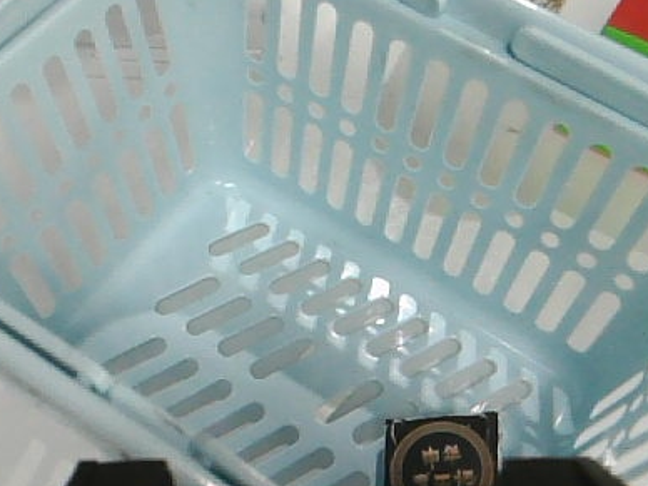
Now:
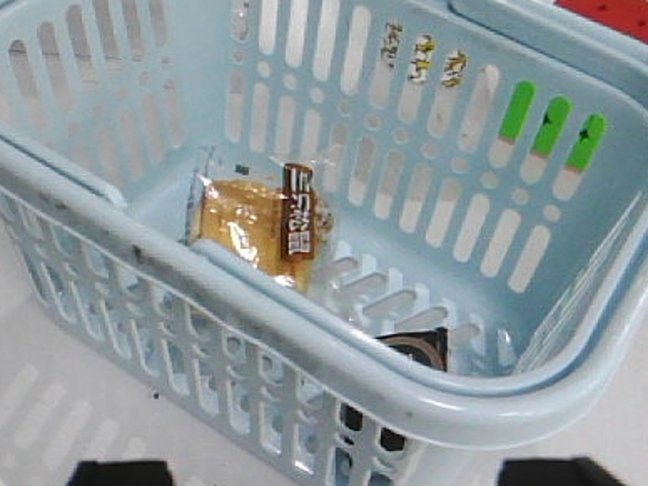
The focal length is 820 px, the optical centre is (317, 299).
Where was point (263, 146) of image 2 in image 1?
[286, 170]
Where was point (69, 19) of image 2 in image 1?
[48, 73]
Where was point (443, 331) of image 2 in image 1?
[493, 415]
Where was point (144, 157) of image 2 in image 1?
[152, 191]
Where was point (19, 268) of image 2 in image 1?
hidden
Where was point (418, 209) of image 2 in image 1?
[465, 254]
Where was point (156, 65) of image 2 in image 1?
[158, 97]
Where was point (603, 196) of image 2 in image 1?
out of view
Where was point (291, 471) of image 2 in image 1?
out of view
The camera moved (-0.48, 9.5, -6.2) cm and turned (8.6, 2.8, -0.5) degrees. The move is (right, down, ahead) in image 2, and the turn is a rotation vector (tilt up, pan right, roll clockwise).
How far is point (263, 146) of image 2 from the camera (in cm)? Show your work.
Match in image 1: (286, 170)
Lens distortion: small
Corrected for the turn = (286, 170) rotated by (-8.6, -2.8, 0.5) degrees = (247, 294)
Shift in y = 294 - 146 = 148 px
Pixels from centre = 294 - 299 = -5 px
Depth = (focal length × move down - pixels from centre × move ahead) / shift = (820 × 9.5 - (-5) × (-6.2)) / 148 = (7790 - 31) / 148 = 7759 / 148 = 52.4 cm
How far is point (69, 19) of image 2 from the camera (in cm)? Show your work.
Match in image 1: (48, 73)
Lens distortion: small
Corrected for the turn = (48, 73) rotated by (-8.6, -2.8, 0.5) degrees = (13, 196)
Shift in y = 196 - 19 = 177 px
Pixels from centre = 196 - 299 = -103 px
Depth = (focal length × move down - pixels from centre × move ahead) / shift = (820 × 9.5 - (-103) × (-6.2)) / 177 = (7790 - 638.6) / 177 = 7151.4 / 177 = 40.4 cm
